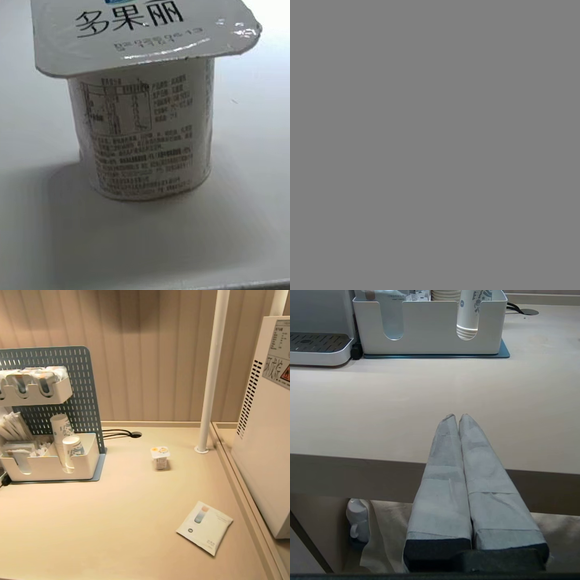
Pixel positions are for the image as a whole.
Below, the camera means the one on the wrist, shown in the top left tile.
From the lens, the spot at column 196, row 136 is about 16.4 cm away.
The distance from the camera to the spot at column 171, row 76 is 14.4 cm.
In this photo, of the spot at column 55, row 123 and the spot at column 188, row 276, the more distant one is the spot at column 55, row 123.
